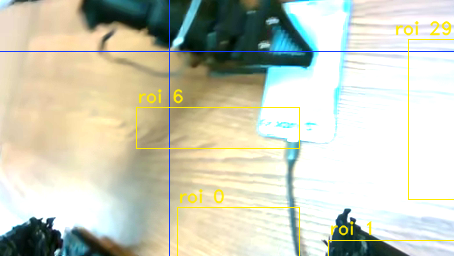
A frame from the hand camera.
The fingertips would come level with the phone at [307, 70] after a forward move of twenty-four centimetres.
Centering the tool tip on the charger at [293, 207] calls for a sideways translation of ten centimetres to the right.
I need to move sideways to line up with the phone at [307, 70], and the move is twelve centimetres to the right.
